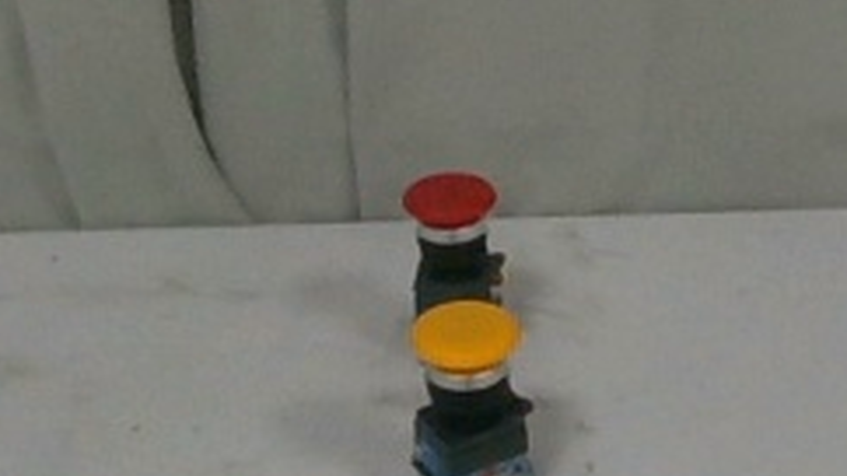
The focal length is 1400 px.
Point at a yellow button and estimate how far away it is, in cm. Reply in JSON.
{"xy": [463, 337], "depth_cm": 47.5}
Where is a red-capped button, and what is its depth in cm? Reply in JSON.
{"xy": [446, 197], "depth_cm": 56.2}
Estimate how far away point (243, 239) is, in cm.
68.9
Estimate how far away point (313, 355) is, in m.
0.599
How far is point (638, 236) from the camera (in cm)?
68.1
